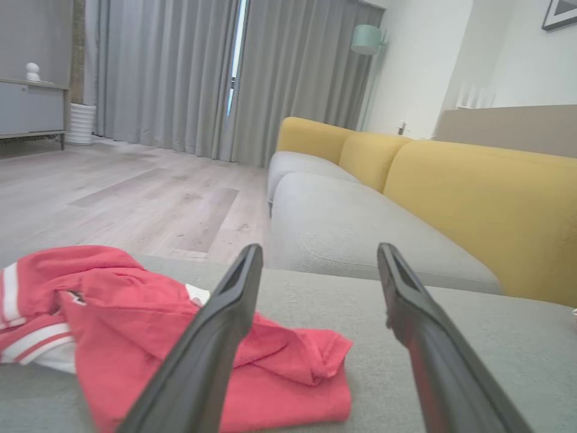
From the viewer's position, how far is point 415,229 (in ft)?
2.871

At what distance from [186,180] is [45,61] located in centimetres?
160.3

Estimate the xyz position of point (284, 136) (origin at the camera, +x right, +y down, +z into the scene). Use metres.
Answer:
(-0.030, -0.740, 2.797)

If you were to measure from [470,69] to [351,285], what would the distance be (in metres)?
1.904

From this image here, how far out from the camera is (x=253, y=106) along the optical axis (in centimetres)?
347.6

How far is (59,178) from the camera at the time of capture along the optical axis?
5.967ft

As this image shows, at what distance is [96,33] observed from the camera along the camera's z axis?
10.434 feet

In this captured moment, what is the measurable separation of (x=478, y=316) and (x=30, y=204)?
176.7cm

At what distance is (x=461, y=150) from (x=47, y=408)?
1307 millimetres

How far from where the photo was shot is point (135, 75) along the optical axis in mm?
3311

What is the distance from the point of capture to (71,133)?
106.71 inches

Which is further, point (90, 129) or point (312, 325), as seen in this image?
point (90, 129)

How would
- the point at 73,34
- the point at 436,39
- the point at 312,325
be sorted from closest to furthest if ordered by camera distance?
the point at 312,325
the point at 436,39
the point at 73,34

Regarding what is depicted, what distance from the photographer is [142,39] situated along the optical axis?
3.224 m

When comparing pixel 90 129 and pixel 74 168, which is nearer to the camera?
pixel 74 168

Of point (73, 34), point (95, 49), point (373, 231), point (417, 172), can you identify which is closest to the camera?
point (373, 231)

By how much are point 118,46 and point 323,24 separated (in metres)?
2.175

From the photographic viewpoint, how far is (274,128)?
354.7cm

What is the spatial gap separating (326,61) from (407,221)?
2.988m

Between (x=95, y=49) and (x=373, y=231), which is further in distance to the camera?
(x=95, y=49)

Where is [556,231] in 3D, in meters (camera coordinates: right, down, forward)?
(0.643, 0.034, 0.633)

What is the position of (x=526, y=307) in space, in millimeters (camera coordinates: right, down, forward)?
(433, 165, 481)

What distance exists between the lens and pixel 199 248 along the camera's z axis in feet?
4.242
